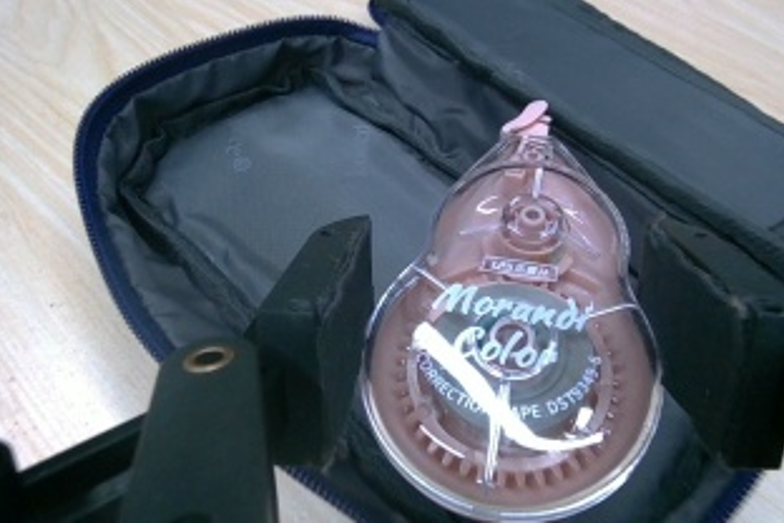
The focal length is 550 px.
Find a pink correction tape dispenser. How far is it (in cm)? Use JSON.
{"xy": [513, 393], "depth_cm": 8.2}
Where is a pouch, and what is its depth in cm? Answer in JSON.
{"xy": [310, 121], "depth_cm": 23.0}
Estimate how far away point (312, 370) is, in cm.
7.1
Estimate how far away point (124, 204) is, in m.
0.19
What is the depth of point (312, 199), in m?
0.21
